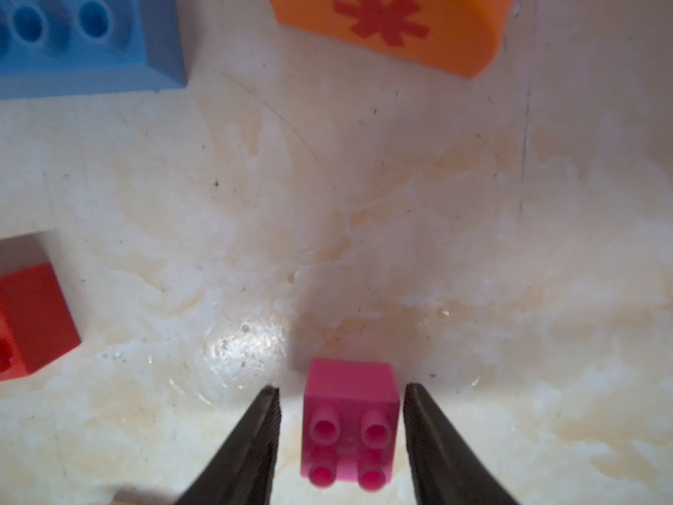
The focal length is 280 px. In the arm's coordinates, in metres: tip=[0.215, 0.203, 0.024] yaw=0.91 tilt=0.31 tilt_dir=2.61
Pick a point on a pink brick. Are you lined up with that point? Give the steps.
Pink brick: at (351, 407)
Going straight down, the gripper lands at: (340, 409)
Gap right in the image ≈ 0.003 m
Gap up in the image ≈ 0.001 m
Image right, in the arm's axes = (cos(yaw), sin(yaw)) = (cos(0.91), sin(0.91)) = (0.614, 0.790)
Image up, in the arm's axes = (-sin(yaw), cos(yaw)) = (-0.790, 0.614)
Move = gap right × image right + gap up × image up = 0.003 × (0.614, 0.790) + 0.001 × (-0.790, 0.614) = (0.001, 0.003) m
Target = tip + move = (0.215, 0.203) + (0.001, 0.003) = (0.216, 0.206) m
Distance to move = √(0.001² + 0.003²) = 0.003 m
Lined up (within 0.02 m)? 0.003 < 0.02, so yes
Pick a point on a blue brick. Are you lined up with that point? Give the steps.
Blue brick: at (9, 48)
Going straight down, the gripper lands at: (340, 409)
Gap right in the image ≈ -0.093 m
Gap up in the image ≈ 0.103 m
Image right, in the arm's axes = (cos(yaw), sin(yaw)) = (cos(0.91), sin(0.91)) = (0.614, 0.790)
Image up, in the arm's axes = (-sin(yaw), cos(yaw)) = (-0.790, 0.614)
Move = gap right × image right + gap up × image up = -0.093 × (0.614, 0.790) + 0.103 × (-0.790, 0.614) = (-0.138, -0.010) m
Target = tip + move = (0.215, 0.203) + (-0.138, -0.010) = (0.077, 0.193) m
Distance to move = √((-0.138)² + (-0.010)²) = 0.138 m
Lined up (within 0.02 m)? 0.138 ≥ 0.02, so no
